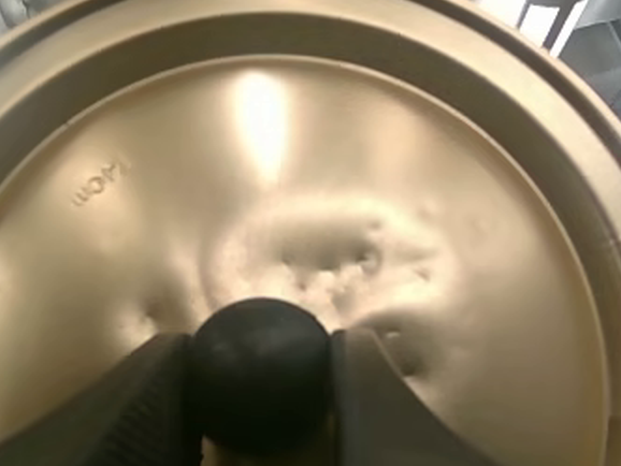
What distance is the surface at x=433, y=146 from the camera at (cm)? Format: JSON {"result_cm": 15.1}
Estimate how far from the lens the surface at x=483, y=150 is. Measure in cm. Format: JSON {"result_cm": 15.1}
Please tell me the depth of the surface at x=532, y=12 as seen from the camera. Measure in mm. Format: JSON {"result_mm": 1930}
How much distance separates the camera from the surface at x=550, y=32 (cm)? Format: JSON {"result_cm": 202.2}
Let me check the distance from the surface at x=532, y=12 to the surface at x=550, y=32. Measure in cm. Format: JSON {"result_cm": 12.7}
